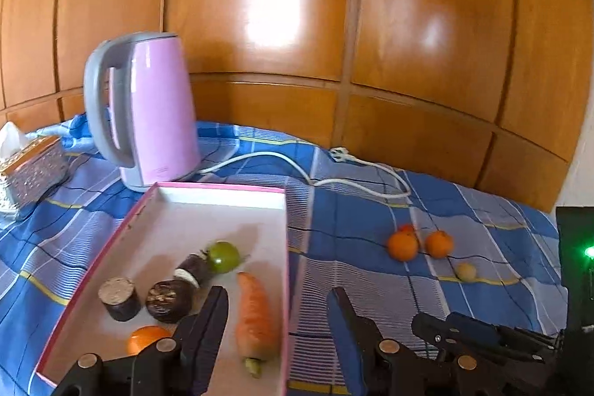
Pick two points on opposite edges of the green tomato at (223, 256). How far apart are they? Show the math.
Physical size: about 3.0 cm
Endpoints: (216, 242), (230, 270)
Size in pixels = sqrt((230 - 216)^2 + (270 - 242)^2) = 31 px
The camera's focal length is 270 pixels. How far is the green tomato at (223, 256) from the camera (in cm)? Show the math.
Depth = focal length * physical size / size in pixels = 270 * 3.0 / 31 = 26.1 cm
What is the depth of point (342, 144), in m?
0.552
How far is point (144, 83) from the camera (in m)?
0.304
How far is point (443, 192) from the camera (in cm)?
46.9
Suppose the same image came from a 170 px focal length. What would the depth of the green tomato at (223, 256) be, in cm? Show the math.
Depth = focal length * physical size / size in pixels = 170 * 3.0 / 31 = 16.5 cm
